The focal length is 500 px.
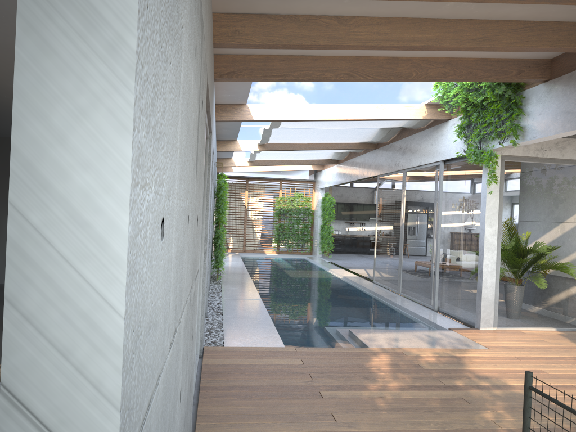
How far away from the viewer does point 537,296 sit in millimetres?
7691

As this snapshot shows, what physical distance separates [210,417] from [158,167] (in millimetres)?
3447

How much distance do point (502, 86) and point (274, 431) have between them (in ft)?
17.4

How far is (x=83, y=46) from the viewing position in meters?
0.59

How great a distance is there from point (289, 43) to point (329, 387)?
10.5 ft

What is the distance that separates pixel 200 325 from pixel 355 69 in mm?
3423

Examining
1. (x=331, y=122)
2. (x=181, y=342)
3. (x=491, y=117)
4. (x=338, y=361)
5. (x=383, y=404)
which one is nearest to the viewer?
(x=181, y=342)

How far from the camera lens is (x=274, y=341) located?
6316 mm

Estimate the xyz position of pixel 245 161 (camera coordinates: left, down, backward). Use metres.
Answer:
(1.42, -1.82, -16.69)

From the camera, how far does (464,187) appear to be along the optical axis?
8.38 meters

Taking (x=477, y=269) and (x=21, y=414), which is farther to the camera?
(x=477, y=269)

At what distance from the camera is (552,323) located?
7.73 m

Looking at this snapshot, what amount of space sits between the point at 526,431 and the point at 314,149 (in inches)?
423

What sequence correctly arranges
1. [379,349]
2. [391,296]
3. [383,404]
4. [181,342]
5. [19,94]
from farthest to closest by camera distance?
[391,296]
[379,349]
[383,404]
[181,342]
[19,94]

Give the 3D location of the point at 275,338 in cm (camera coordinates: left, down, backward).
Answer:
(16, 159, -649)

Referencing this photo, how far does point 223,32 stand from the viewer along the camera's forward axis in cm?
445

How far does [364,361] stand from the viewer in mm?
5580

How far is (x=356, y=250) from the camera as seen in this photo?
22.3 metres

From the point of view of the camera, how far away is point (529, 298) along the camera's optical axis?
25.2 ft

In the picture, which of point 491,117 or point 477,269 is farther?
point 477,269

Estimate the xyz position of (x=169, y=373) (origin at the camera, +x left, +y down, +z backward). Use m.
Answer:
(0.31, 0.40, -1.28)

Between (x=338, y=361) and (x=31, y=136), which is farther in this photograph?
(x=338, y=361)

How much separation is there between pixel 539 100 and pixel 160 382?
6.55m
